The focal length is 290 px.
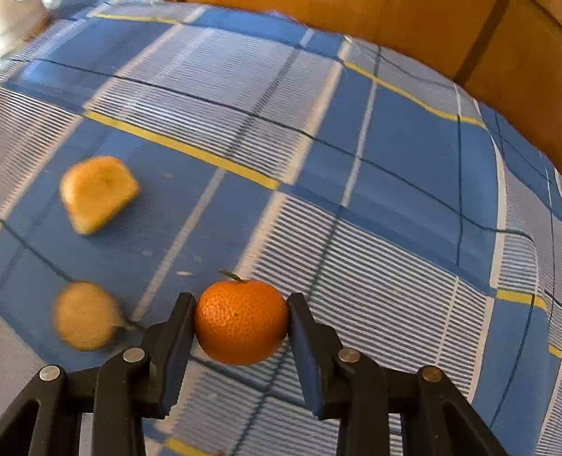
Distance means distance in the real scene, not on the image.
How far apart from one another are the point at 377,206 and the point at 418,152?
7.1cm

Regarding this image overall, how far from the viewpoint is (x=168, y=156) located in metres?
0.171

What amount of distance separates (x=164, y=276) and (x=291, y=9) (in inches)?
12.97

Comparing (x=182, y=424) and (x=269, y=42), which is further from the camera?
(x=269, y=42)

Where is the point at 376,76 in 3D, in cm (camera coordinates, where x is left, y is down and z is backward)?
(-9.6, -14.2, -23.6)

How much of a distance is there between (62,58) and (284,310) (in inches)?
12.89

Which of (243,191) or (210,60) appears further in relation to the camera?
(210,60)

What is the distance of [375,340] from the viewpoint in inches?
5.69

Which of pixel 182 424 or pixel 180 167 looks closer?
pixel 182 424

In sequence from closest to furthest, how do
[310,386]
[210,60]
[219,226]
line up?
[310,386], [219,226], [210,60]

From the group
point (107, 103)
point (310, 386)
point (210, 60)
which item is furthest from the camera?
point (210, 60)

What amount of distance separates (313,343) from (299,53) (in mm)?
245

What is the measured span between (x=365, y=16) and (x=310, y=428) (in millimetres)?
377

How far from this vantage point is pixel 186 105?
19.0 centimetres

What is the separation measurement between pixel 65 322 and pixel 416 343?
188 millimetres

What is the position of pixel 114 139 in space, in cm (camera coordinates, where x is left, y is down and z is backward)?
(11.5, -6.3, -17.1)

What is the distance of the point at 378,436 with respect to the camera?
4.9 cm

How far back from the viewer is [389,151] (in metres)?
0.199

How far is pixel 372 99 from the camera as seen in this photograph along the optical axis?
8.67 inches

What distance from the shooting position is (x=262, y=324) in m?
0.099

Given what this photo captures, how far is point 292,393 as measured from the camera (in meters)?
0.127

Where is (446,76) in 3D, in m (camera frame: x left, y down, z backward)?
(-0.213, -0.182, -0.278)

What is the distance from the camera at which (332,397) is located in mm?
67
